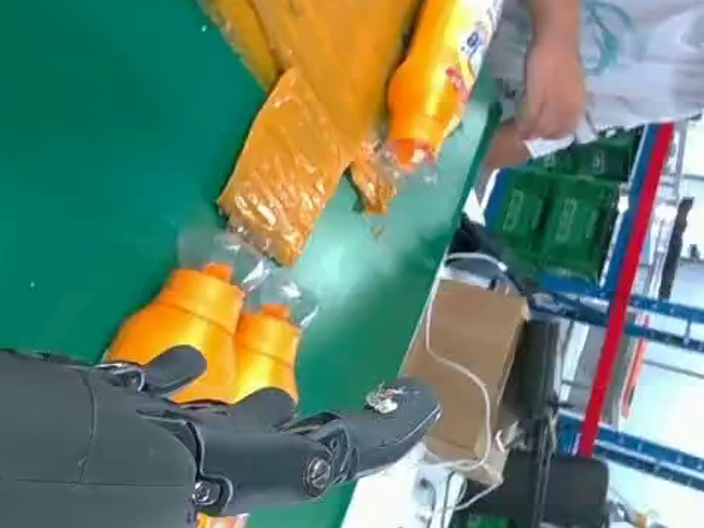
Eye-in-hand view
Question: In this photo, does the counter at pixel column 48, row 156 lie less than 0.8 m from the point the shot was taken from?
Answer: Yes

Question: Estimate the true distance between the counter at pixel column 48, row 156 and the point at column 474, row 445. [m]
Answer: About 0.635 m

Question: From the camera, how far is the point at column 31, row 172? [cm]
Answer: About 31.1 cm

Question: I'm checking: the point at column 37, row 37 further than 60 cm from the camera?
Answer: No

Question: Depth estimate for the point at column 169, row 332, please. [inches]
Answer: About 14.6 in

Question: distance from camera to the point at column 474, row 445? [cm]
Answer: About 80.1 cm

